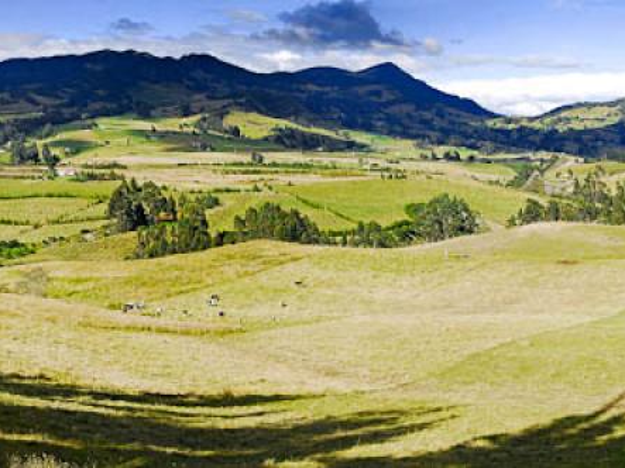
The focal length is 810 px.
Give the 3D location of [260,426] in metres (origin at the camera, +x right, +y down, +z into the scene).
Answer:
(-2.17, 7.93, 33.40)

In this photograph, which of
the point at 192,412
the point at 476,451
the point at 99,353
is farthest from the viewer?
the point at 99,353

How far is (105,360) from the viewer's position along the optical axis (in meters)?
48.9

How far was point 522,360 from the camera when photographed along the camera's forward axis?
162ft

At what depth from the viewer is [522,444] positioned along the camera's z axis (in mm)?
30185

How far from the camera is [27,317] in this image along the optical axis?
6321cm

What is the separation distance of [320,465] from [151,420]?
828 cm

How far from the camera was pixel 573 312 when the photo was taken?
7300cm

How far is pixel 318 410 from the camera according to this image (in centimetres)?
3759

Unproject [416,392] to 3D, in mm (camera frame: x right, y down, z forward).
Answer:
(5381, 8253, 42875)

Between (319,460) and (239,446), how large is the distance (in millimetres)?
3335

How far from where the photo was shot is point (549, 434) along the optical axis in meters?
31.6

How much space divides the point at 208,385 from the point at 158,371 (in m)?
4.59

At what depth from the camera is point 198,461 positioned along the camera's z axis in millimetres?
24747

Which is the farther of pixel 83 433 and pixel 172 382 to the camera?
pixel 172 382

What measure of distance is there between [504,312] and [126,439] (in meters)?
57.2

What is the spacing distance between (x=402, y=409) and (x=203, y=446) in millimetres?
12900

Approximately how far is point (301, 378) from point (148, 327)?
26245 millimetres

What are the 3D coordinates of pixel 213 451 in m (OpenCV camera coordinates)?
(-3.34, 7.36, 27.27)

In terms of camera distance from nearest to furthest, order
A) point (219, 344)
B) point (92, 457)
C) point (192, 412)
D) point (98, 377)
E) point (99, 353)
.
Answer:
point (92, 457) < point (192, 412) < point (98, 377) < point (99, 353) < point (219, 344)

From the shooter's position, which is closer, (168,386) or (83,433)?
(83,433)

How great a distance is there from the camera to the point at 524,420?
34.1 metres

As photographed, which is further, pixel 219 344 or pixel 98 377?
pixel 219 344
